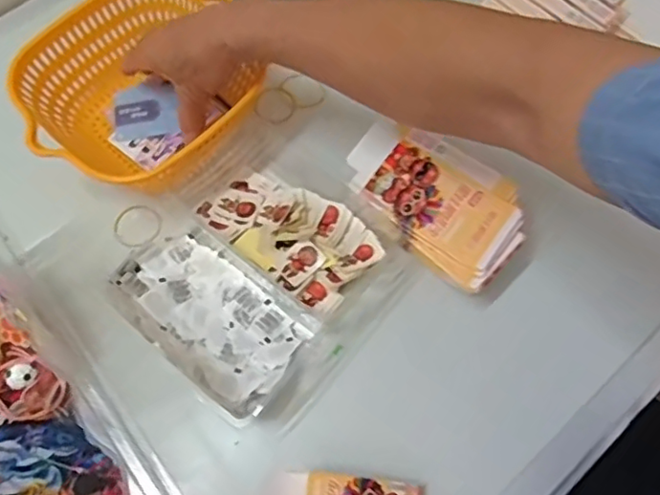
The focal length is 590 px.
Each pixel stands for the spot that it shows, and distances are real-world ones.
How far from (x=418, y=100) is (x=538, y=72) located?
0.261 ft

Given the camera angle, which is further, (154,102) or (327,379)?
(154,102)

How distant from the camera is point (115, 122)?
598 millimetres

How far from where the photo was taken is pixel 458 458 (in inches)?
22.07

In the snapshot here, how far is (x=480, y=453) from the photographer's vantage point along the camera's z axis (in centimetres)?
55.8

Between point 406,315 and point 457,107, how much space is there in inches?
10.22

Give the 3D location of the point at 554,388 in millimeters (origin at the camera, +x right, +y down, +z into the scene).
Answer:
(207, 130, 543)

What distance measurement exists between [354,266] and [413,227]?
0.07 metres

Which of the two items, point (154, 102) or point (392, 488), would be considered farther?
point (154, 102)

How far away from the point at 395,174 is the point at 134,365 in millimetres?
272

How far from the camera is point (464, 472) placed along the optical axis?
1.826 ft

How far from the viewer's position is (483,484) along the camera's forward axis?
55.2cm

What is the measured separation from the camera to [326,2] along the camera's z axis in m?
0.40

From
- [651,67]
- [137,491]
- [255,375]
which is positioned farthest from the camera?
[255,375]

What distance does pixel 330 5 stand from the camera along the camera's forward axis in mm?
400

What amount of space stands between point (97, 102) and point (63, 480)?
0.37m

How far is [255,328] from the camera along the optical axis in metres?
0.50

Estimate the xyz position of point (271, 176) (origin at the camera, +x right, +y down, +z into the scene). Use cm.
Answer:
(-5.7, -6.9, 57.2)

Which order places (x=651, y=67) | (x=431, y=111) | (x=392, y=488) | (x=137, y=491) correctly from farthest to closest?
(x=392, y=488) > (x=431, y=111) > (x=137, y=491) > (x=651, y=67)

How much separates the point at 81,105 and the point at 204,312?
269 mm

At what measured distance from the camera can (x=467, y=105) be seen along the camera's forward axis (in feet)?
1.19

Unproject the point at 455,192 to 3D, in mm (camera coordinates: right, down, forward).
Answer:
(104, -45, 485)

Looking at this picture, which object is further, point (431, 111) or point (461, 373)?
point (461, 373)
